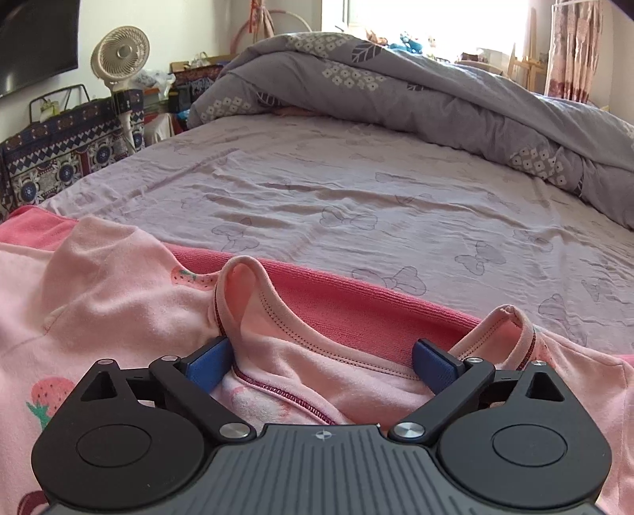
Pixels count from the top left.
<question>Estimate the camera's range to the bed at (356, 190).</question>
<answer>About 12.0 inches.</answer>
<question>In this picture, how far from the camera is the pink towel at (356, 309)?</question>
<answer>About 6.7 inches.</answer>
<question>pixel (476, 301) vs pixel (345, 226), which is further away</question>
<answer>Pixel (345, 226).</answer>
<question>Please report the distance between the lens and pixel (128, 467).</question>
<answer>About 1.5 inches.</answer>
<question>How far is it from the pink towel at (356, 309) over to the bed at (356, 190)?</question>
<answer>About 6.9 inches.</answer>
